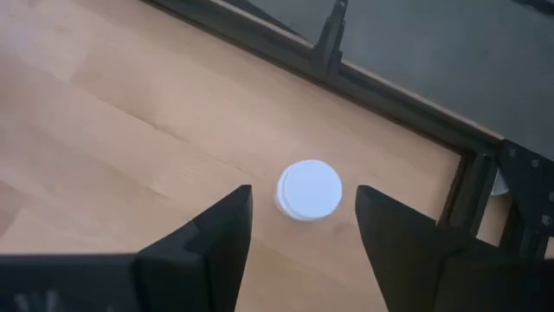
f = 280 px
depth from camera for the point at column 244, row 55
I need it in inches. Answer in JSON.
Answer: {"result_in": 10.1}
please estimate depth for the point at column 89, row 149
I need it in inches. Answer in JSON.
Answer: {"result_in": 9.0}
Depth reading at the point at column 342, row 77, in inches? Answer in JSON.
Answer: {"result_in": 9.8}
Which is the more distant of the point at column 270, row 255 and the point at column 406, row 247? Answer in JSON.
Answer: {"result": "point at column 270, row 255"}
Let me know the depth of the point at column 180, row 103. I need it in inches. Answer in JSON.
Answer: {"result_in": 9.6}
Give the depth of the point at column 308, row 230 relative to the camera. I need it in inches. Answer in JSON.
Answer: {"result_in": 9.1}
